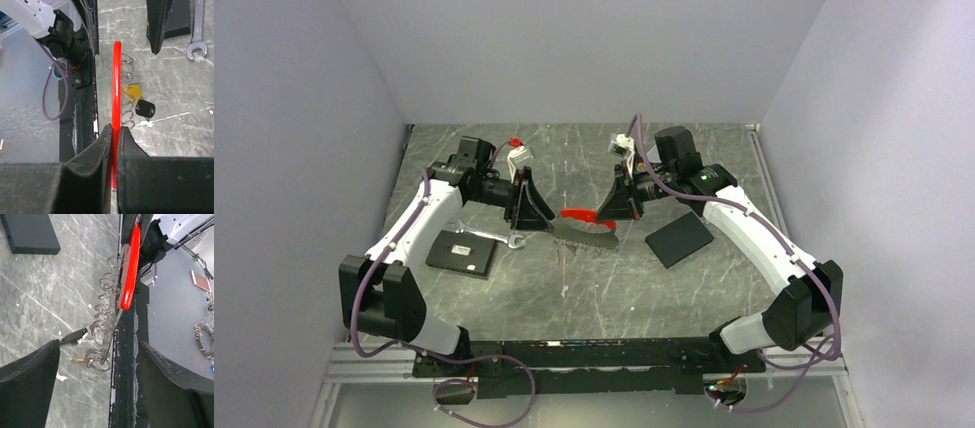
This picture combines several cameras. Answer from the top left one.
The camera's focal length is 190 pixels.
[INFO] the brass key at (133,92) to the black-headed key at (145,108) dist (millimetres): 54
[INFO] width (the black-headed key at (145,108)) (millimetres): 35
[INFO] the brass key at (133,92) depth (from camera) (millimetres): 464
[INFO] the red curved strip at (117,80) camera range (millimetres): 151
